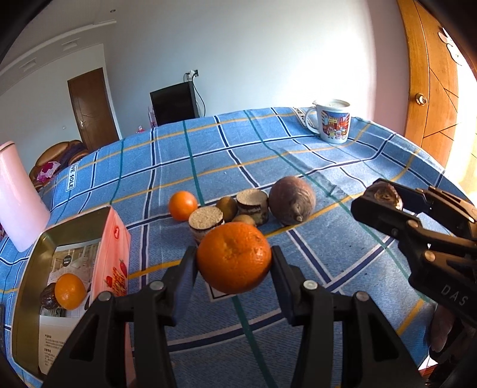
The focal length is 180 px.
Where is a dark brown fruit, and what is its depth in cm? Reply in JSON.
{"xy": [292, 198], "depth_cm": 16.3}
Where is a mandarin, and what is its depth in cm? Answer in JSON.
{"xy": [234, 255], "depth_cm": 9.7}
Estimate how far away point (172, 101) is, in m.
1.519
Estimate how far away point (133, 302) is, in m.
0.066
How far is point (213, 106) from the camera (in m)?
1.495
